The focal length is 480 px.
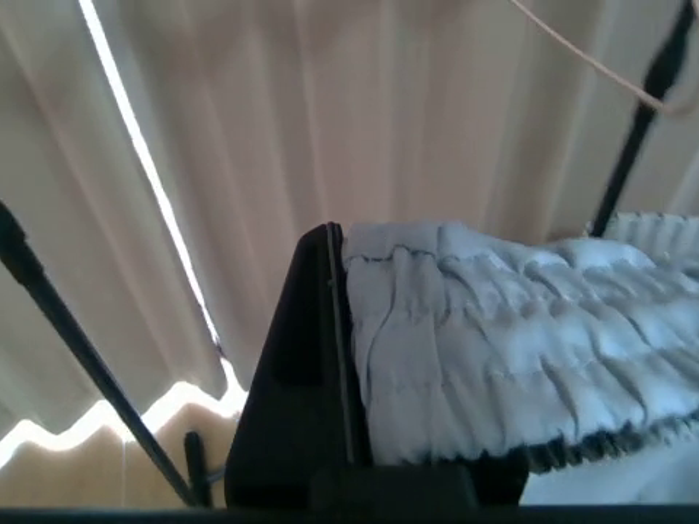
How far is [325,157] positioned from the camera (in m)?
0.81

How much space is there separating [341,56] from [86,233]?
1.657 ft

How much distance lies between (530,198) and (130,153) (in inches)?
30.75

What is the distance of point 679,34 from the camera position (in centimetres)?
53.6

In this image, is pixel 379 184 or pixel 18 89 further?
pixel 379 184

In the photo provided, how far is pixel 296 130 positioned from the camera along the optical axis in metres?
0.74

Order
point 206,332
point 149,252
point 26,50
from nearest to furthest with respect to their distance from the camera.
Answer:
point 26,50, point 149,252, point 206,332

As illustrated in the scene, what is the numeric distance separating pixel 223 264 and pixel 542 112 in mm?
644

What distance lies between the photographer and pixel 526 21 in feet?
2.44

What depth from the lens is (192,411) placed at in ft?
3.66

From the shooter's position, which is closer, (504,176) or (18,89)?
(18,89)

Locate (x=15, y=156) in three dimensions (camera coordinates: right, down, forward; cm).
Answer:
(-47.4, -15.0, 63.3)

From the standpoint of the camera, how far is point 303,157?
2.566ft

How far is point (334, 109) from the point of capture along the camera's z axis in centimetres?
74.7

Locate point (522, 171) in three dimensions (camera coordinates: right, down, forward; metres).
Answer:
(0.337, -0.181, 0.968)

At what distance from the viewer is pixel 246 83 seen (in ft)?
2.19

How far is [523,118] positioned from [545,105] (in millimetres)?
43

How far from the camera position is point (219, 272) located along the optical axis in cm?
89.7

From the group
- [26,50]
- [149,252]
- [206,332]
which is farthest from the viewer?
[206,332]

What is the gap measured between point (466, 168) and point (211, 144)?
47.0 centimetres

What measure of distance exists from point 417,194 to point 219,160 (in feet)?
1.27

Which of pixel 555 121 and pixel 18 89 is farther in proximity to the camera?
pixel 555 121

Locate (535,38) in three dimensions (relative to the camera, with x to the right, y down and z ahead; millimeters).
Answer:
(289, -352, 769)
